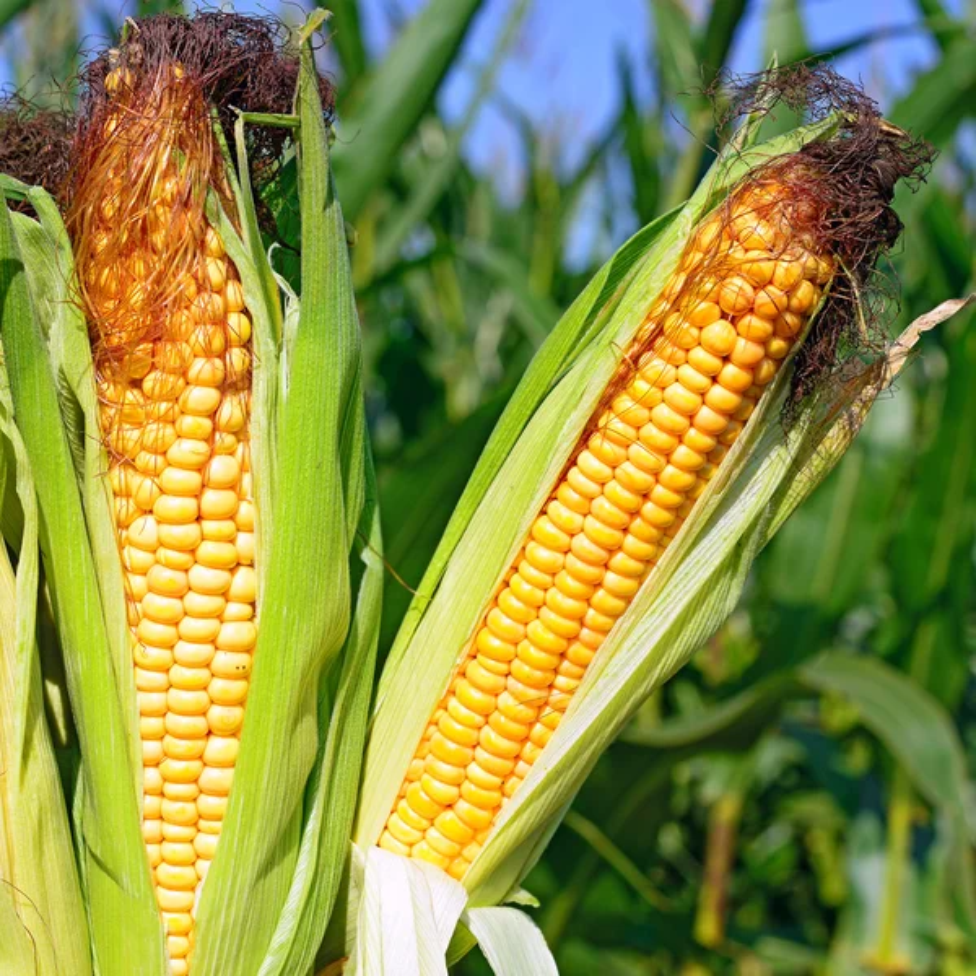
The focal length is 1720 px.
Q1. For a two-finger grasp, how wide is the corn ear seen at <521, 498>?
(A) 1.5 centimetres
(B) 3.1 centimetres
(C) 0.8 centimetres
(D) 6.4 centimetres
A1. D

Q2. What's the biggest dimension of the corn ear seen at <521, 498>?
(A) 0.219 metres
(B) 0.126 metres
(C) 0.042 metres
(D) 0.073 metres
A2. A

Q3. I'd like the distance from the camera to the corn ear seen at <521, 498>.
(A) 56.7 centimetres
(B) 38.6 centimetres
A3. B

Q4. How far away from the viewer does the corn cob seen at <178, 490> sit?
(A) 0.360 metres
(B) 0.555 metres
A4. A

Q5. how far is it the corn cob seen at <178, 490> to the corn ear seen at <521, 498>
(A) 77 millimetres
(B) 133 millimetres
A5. A

